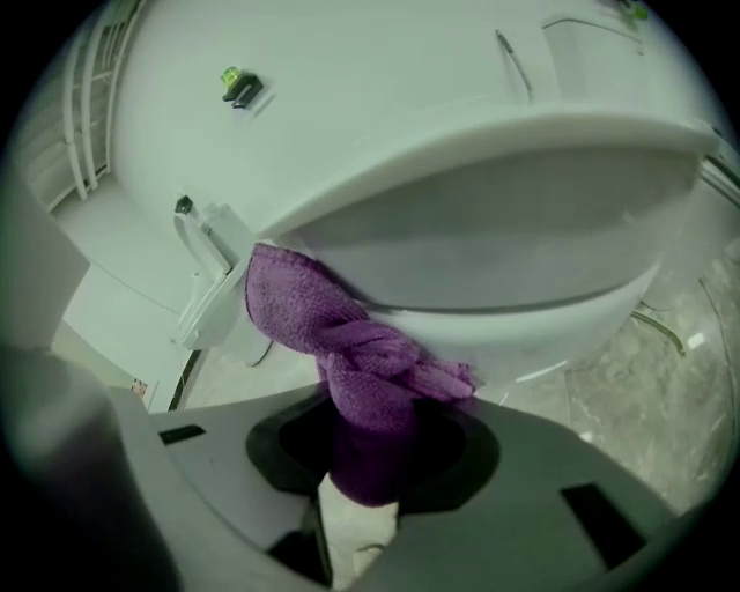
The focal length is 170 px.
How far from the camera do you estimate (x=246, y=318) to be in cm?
82.6

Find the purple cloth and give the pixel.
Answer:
(347, 347)

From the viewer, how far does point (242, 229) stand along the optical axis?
79.2cm

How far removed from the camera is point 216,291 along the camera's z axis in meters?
0.65

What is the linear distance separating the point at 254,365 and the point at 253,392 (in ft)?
0.56

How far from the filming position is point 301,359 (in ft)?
2.38

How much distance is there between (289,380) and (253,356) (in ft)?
1.07

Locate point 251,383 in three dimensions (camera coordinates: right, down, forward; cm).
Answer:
(-66.0, 47.0, 78.3)

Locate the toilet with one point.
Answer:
(497, 231)

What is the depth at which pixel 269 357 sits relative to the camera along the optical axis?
83.5cm

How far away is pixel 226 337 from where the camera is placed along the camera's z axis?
0.72 meters

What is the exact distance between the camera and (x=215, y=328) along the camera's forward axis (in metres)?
0.65

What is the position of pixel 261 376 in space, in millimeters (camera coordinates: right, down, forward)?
(-576, 413, 775)

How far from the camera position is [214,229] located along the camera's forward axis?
657mm
